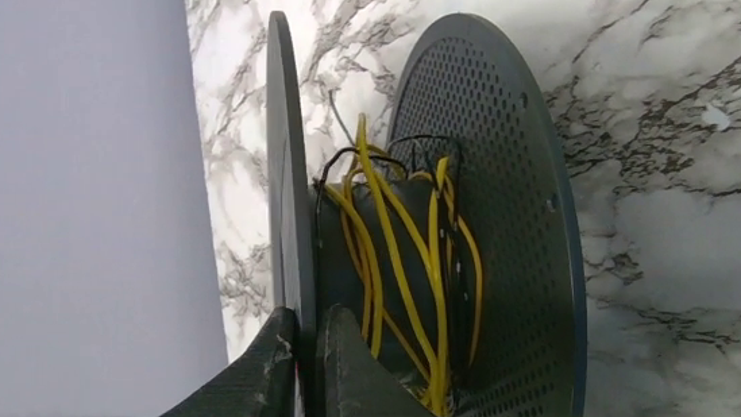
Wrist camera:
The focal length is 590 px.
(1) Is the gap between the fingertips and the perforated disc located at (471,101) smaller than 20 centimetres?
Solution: yes
